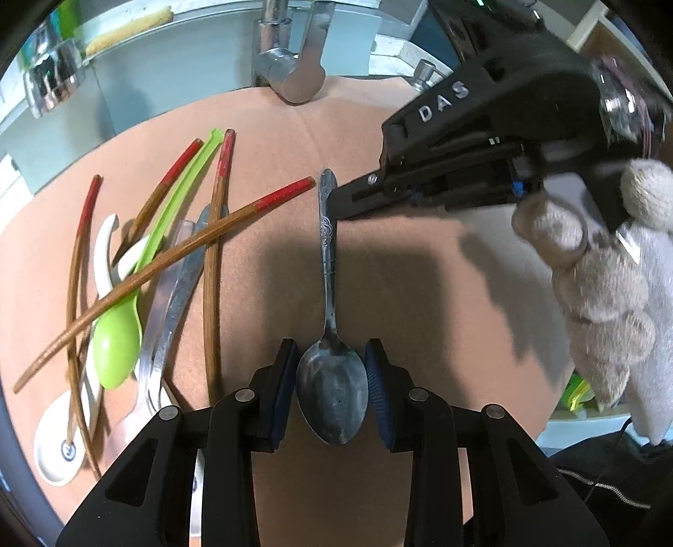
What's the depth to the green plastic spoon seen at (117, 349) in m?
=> about 0.082 m
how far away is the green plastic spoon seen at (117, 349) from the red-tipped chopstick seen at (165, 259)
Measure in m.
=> about 0.048 m
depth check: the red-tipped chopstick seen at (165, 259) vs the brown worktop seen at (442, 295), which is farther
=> the brown worktop
